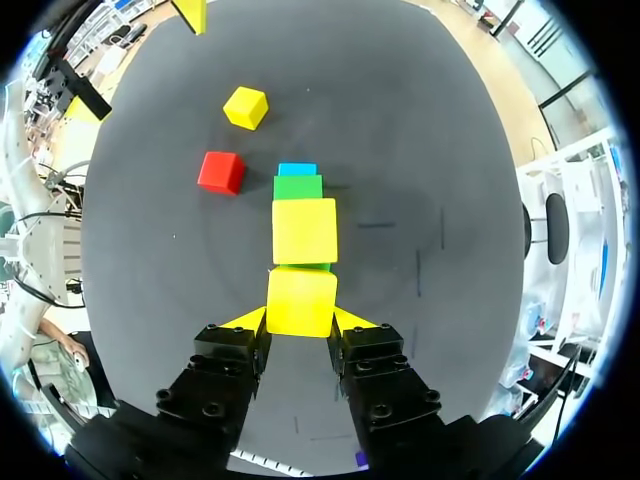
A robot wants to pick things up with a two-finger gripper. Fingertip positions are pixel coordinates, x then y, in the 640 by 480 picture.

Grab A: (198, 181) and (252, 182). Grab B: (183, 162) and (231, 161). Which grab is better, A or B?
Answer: A

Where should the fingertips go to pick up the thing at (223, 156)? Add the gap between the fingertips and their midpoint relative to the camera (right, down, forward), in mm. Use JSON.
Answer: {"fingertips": [[198, 197], [254, 156]], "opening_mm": 66, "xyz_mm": [-76, -52, 180]}

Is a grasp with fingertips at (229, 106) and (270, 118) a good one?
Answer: Yes

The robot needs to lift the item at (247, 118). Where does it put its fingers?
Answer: [[223, 102], [283, 117]]

